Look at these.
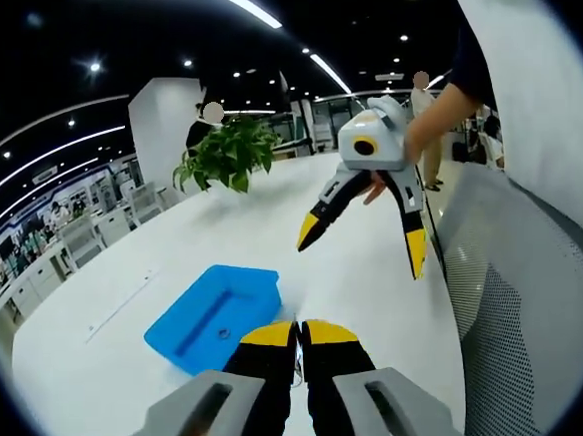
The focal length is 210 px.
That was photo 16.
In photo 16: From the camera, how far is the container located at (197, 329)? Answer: 9.7 in
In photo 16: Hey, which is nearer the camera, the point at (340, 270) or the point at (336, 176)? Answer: the point at (336, 176)
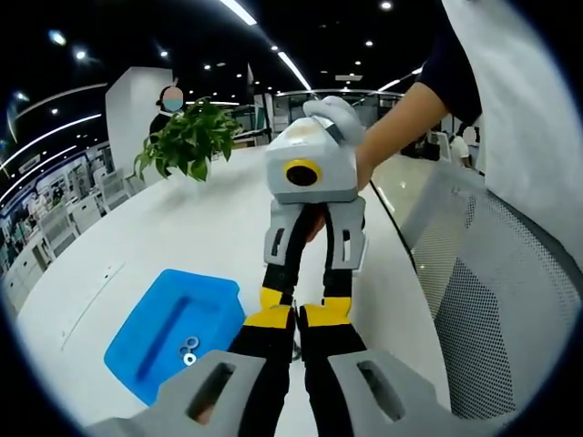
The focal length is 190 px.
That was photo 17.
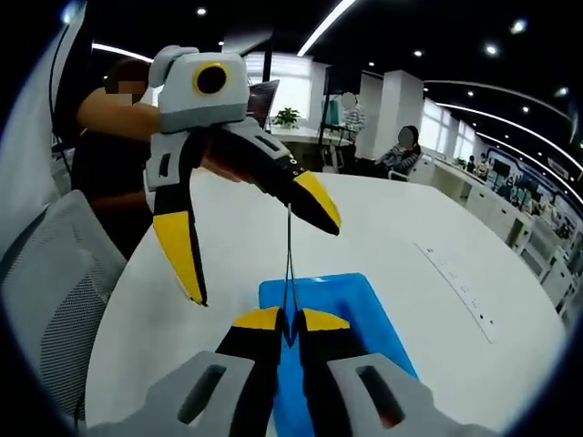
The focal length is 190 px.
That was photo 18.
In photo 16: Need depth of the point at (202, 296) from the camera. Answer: 10.9 in
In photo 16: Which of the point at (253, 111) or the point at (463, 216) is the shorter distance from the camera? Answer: the point at (463, 216)
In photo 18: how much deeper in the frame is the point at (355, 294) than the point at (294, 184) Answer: 3.1 in
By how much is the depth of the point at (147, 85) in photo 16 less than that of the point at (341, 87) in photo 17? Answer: 92.5 in
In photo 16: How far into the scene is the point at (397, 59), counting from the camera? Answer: 131.6 in
